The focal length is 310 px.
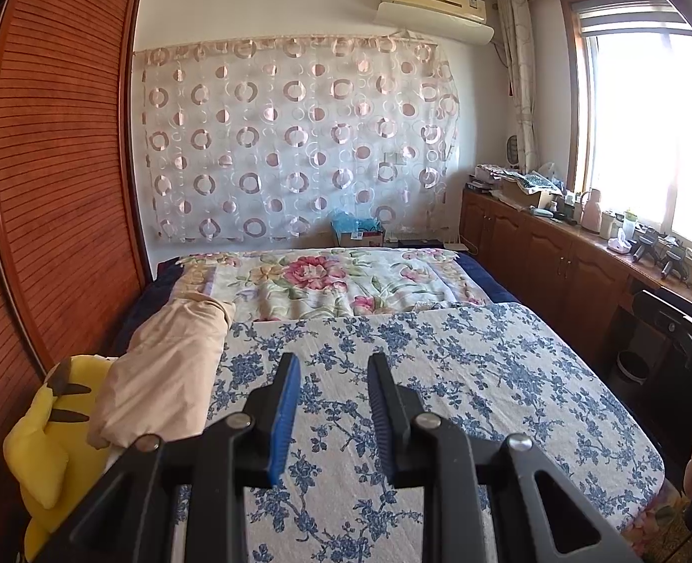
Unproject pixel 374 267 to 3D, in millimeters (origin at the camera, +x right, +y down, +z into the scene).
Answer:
(130, -61, 1372)

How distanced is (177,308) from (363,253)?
1.16 metres

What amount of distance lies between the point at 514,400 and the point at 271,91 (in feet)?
6.79

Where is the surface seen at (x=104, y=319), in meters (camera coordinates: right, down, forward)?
(-0.819, 0.129, 0.801)

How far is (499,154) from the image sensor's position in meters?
2.15

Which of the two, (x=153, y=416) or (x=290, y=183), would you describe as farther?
(x=290, y=183)

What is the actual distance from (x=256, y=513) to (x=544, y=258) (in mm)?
1753

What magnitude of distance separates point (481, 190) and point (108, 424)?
2.36m

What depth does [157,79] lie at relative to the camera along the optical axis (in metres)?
1.46

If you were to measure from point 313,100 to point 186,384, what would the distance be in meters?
1.96

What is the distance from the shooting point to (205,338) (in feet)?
1.31

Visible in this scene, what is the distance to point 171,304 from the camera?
1.406 feet

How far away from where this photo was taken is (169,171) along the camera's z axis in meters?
1.77

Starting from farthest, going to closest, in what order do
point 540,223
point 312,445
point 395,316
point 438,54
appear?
point 438,54, point 540,223, point 395,316, point 312,445

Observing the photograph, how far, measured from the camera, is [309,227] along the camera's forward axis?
84.69 inches

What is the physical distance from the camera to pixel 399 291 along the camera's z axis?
1190 mm

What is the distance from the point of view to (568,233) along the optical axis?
1262mm

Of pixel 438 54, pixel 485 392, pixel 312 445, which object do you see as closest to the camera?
pixel 312 445

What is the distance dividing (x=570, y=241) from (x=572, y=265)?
0.12 m

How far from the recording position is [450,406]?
33.7cm

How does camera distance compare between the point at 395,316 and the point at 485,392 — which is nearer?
the point at 485,392

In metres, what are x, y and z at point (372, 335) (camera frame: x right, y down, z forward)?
(0.042, 0.084, 0.471)

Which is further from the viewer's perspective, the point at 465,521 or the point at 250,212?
the point at 250,212
